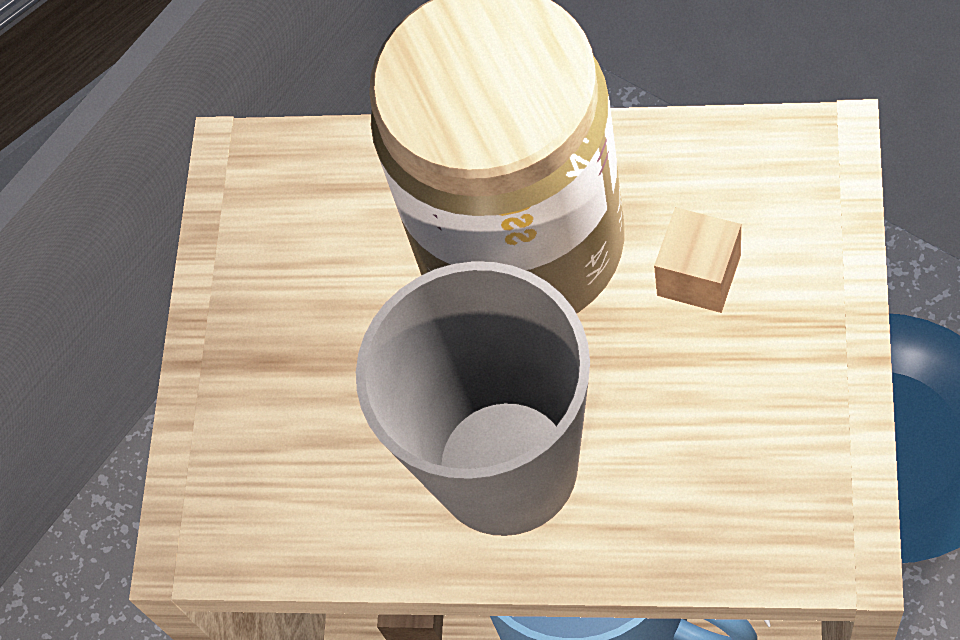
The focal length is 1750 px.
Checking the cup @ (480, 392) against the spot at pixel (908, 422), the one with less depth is the cup @ (480, 392).
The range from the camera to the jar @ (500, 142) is 20.7 inches.
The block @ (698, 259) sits 23.6 inches from the camera.
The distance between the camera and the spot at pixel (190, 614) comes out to 24.4 inches.
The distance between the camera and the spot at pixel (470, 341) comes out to 22.5 inches.
